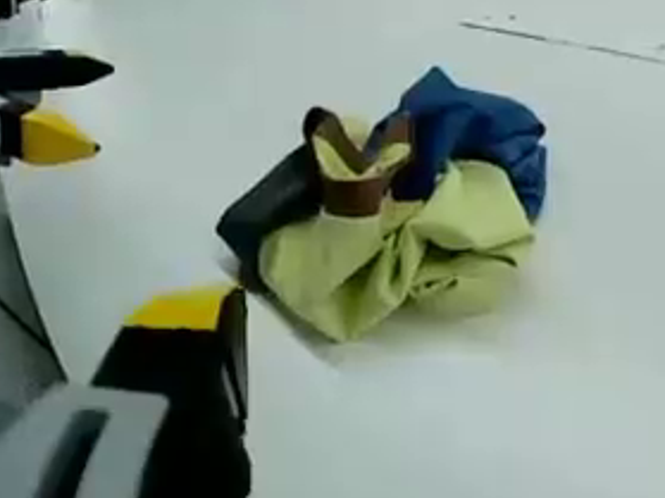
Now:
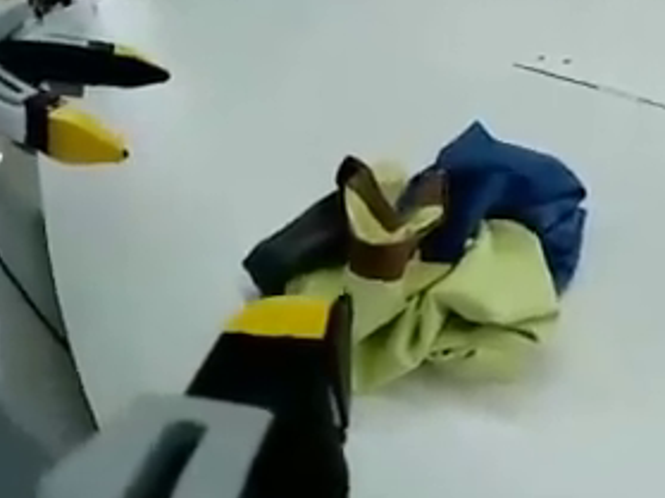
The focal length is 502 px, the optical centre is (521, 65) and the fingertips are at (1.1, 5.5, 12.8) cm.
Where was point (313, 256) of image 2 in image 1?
[286, 208]
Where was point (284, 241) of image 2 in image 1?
[255, 200]
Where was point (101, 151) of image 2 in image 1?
[74, 148]
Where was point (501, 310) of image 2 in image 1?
[478, 237]
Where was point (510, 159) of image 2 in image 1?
[471, 99]
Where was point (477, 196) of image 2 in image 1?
[442, 133]
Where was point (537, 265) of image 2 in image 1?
[507, 195]
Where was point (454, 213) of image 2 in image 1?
[421, 150]
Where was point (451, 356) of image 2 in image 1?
[434, 288]
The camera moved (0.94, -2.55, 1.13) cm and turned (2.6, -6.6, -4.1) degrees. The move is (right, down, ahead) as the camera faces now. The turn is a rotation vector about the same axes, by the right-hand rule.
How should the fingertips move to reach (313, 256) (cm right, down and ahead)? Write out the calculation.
In image 1: (286, 208)
Lens distortion: too large to triangulate
Estimated depth: about 27.0 cm
Right of the camera: about -12.6 cm
Down from the camera: about 11.6 cm
From the fingertips = (right, down, depth) - fingertips = (-12.6, 11.6, 27.0) - (1.1, 5.5, 12.8) = (-13.7, 6.1, 14.2) cm
If I closed now, would that point be between the fingertips? no
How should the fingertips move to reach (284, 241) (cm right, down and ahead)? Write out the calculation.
In image 1: (255, 200)
Lens distortion: too large to triangulate
Estimated depth: about 27.9 cm
Right of the camera: about -15.0 cm
Down from the camera: about 11.2 cm
From the fingertips = (right, down, depth) - fingertips = (-15.0, 11.2, 27.9) - (1.1, 5.5, 12.8) = (-16.1, 5.7, 15.1) cm
If I closed now, would that point be between the fingertips? no
